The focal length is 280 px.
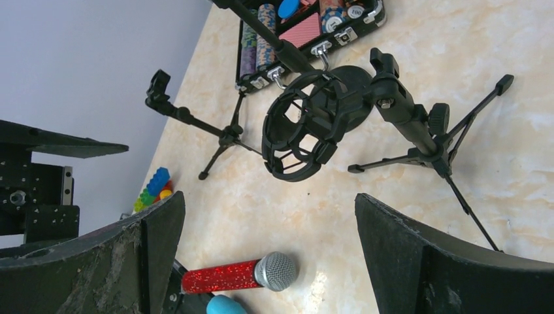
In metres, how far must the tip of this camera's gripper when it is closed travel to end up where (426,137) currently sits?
0.146

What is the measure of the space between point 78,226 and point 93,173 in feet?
1.675

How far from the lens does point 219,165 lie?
58.7cm

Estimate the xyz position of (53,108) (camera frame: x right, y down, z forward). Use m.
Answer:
(-0.533, -0.121, 0.666)

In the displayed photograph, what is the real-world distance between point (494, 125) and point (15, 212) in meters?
0.499

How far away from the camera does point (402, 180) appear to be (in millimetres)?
340

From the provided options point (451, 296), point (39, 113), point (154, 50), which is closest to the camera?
point (451, 296)

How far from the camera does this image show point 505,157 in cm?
28.1

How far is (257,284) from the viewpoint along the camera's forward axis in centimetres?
38.9

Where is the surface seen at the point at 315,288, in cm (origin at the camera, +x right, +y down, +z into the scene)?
(5.0, 17.1, 37.1)

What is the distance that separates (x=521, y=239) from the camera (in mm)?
256

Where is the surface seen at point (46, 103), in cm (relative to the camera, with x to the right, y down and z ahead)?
(-54.3, -13.1, 65.5)

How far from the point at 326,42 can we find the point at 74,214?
0.412 meters

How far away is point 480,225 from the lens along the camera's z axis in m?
0.270

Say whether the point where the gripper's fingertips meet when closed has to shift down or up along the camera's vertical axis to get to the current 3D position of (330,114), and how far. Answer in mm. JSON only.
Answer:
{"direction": "up", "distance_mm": 55}

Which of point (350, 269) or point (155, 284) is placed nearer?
point (155, 284)

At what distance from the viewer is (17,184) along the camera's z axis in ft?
0.903

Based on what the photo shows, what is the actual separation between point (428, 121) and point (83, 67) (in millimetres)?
794

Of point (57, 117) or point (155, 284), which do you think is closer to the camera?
point (155, 284)

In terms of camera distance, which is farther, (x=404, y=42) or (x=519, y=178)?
(x=404, y=42)

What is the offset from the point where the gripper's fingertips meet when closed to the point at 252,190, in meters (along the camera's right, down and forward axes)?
(-0.040, 0.034, 0.354)

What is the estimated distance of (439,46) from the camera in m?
0.359

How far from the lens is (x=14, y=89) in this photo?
0.614 meters

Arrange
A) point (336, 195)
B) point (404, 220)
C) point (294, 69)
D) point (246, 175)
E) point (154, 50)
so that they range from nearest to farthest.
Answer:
point (404, 220), point (294, 69), point (336, 195), point (246, 175), point (154, 50)

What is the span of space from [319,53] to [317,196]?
0.227 m

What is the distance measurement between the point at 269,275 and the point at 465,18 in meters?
0.407

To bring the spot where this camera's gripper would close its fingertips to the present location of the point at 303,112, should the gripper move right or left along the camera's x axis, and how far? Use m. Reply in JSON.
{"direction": "right", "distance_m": 0.024}
